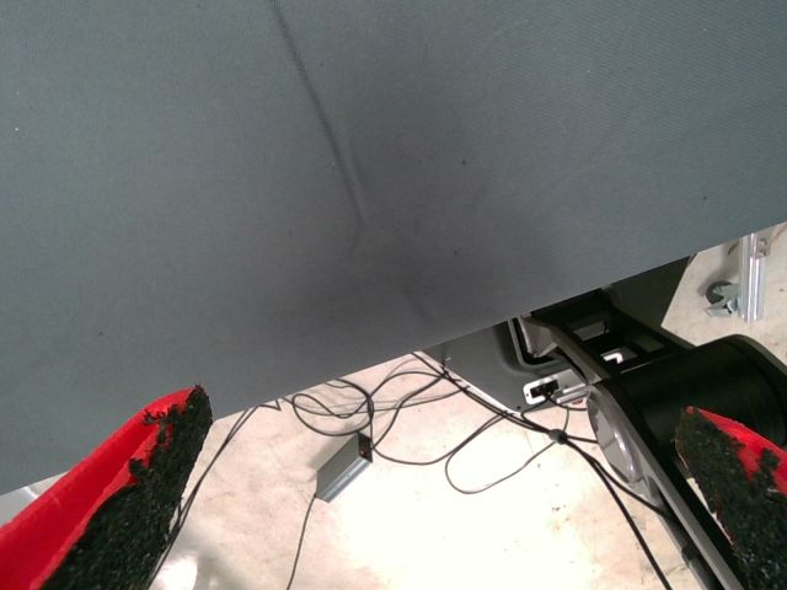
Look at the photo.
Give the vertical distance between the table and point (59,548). About 5.6 inches
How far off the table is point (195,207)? About 0.0 inches
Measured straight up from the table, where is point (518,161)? About 0.0 inches
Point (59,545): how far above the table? About 5.6 inches
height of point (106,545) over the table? About 5.5 inches
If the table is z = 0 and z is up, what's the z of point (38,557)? About 5.7 inches
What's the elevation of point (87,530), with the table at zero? About 5.5 inches
